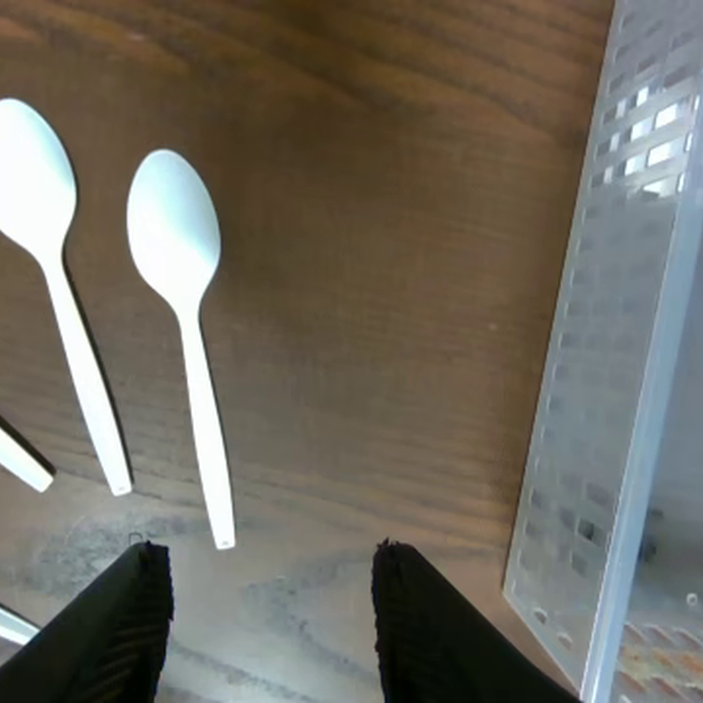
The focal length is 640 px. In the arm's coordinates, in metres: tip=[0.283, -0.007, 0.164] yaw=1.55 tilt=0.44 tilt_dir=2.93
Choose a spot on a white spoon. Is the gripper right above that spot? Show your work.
White spoon: at (174, 231)
Going straight down, the gripper lands at: (224, 420)
Gap right in the image ~ -0.023 m
Gap up in the image ~ 0.080 m
Image right, in the arm's axes = (cos(yaw), sin(yaw)) = (cos(1.55), sin(1.55)) = (0.021, 1.000)
Image up, in the arm's axes = (-sin(yaw), cos(yaw)) = (-1.000, 0.021)
Move = gap right * image right + gap up * image up = -0.023 * (0.021, 1.000) + 0.080 * (-1.000, 0.021) = (-0.080, -0.021) m
New position = tip + move = (0.283, -0.007) + (-0.080, -0.021) = (0.203, -0.028) m
Distance to move = sqrt((-0.080)**2 + (-0.021)**2) = 0.083 m
Lined up (within 0.02 m)? 0.083 >= 0.02, so no
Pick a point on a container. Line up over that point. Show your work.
Container: at (696, 584)
Going straight down, the gripper lands at: (224, 420)
Gap right in the image ~ 0.219 m
Gap up in the image ~ -0.076 m
Image right, in the arm's axes = (cos(yaw), sin(yaw)) = (cos(1.55), sin(1.55)) = (0.021, 1.000)
Image up, in the arm's axes = (-sin(yaw), cos(yaw)) = (-1.000, 0.021)
Move = gap right * image right + gap up * image up = 0.219 * (0.021, 1.000) + (-0.076) * (-1.000, 0.021) = (0.081, 0.217) m
New position = tip + move = (0.283, -0.007) + (0.081, 0.217) = (0.364, 0.210) m
Distance to move = sqrt(0.081**2 + 0.217**2) = 0.232 m
Already lined up (within 0.02 m)? 0.232 >= 0.02, so no
